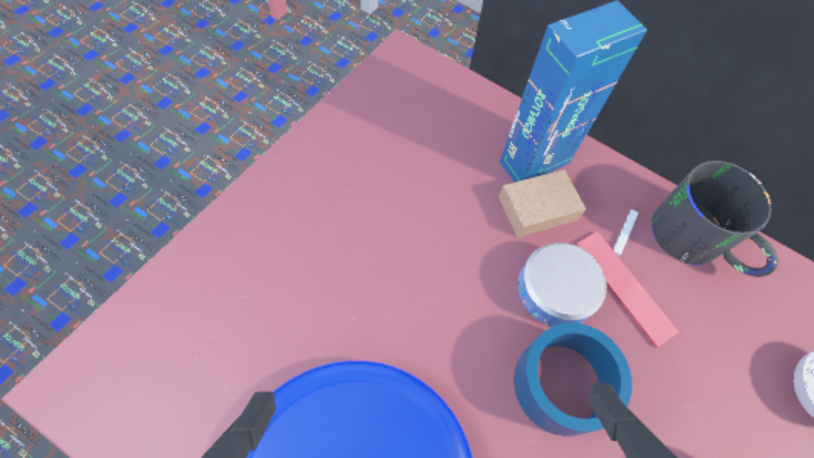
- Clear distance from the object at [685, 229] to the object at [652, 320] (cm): 6
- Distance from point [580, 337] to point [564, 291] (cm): 5
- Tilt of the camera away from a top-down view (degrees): 28
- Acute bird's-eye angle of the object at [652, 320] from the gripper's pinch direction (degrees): 60
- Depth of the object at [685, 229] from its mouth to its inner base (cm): 7
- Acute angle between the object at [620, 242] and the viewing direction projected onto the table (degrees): 26
